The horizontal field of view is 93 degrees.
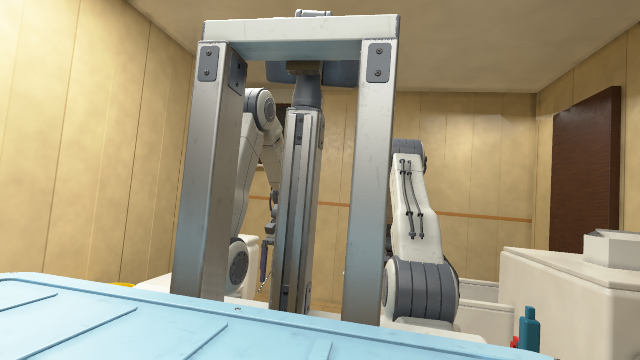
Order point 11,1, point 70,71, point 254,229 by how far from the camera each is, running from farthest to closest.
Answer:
point 254,229 > point 70,71 > point 11,1

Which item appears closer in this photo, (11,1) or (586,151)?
(11,1)

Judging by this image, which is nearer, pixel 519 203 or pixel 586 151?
pixel 586 151

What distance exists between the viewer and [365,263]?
0.310 metres

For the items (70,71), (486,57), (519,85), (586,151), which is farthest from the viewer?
(519,85)

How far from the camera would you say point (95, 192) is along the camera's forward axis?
7.204 feet

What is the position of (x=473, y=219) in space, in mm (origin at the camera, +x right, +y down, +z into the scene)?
(1752, 451, 3447)

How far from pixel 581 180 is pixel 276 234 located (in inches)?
118.35

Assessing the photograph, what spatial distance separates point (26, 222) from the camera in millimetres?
1775

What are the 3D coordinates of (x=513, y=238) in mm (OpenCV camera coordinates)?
(2150, 650, 3356)

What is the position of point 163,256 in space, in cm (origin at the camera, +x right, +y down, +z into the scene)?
(-153.1, 74.9, 295.6)

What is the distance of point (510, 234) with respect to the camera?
11.041ft

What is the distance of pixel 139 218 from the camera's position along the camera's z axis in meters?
2.622

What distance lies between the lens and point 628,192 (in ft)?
6.821

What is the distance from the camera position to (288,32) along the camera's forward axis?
0.353 metres

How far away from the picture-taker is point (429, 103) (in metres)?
3.639

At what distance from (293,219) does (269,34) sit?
230 mm

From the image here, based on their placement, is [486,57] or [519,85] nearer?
[486,57]

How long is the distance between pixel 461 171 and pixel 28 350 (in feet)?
12.485

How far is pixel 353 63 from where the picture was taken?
17.86 inches

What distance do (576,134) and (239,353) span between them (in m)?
3.297

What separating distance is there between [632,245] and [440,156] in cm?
197.8

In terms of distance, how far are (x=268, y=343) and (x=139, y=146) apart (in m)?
2.825
